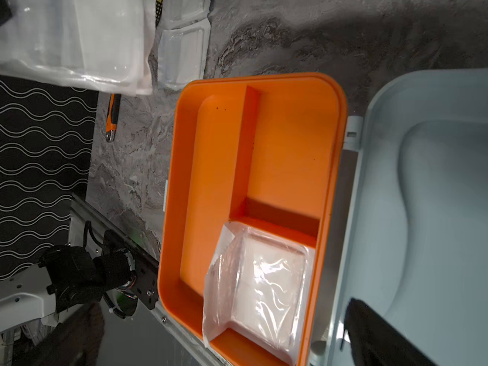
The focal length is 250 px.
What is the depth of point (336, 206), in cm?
16.8
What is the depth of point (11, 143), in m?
0.569
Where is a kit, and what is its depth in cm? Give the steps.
Position in the image: (267, 284)
Opposite edges: (245, 337), (277, 236)
Size in the image = sqrt((277 - 245)^2 + (337 - 236)^2) = 106 px
Physical size ≈ 9.4 cm
Distance from the camera = focal length * physical size / size in the image = 250 * 9.4 / 106 = 22.2 cm
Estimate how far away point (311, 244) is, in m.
0.177
